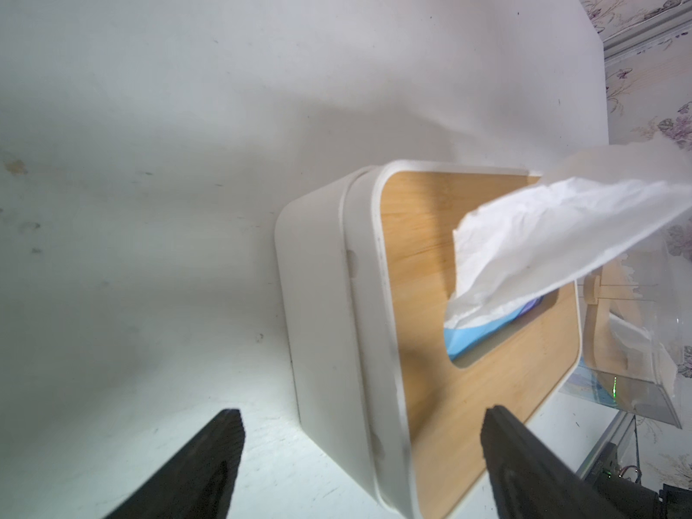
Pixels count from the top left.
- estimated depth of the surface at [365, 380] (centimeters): 9.7
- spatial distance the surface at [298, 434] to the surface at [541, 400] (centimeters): 12.9
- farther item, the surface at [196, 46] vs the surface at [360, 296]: surface at [196, 46]
